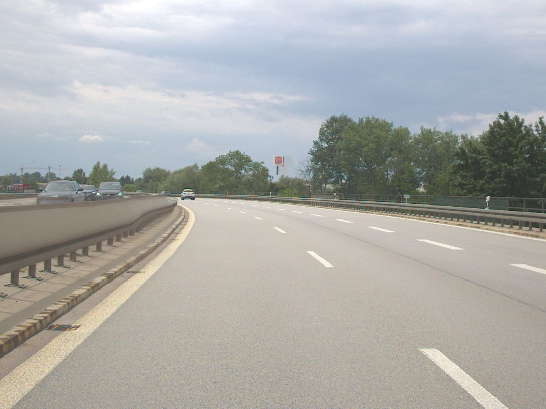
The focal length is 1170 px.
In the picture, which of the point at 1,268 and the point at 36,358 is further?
the point at 1,268

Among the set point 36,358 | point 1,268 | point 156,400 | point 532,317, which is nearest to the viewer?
point 156,400

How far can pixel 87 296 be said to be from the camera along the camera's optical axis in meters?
15.3

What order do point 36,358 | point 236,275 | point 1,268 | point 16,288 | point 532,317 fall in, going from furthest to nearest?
point 236,275 → point 16,288 → point 532,317 → point 1,268 → point 36,358

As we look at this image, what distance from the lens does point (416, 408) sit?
791 cm

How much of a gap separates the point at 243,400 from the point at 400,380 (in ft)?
4.97

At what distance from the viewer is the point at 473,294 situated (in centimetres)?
1632

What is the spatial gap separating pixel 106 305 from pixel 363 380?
6337mm

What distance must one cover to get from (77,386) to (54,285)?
726cm

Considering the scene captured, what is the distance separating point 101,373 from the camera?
30.6 feet

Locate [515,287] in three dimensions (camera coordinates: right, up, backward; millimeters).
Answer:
(3673, -1246, -17686)

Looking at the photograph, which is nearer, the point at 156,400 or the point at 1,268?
the point at 156,400

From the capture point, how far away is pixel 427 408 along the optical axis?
7853mm

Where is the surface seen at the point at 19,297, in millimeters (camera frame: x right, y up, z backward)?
(-3028, -1103, -13991)

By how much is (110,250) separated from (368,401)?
16105mm

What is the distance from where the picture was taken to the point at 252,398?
8277 millimetres

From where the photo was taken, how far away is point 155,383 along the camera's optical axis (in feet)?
29.3

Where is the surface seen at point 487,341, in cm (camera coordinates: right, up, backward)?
(208, -132, -1135)

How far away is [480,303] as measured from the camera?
15.2 meters

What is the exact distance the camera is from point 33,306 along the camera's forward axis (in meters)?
13.2

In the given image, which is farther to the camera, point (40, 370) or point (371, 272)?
point (371, 272)

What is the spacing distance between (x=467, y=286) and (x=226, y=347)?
762cm

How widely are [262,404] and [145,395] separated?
92 centimetres
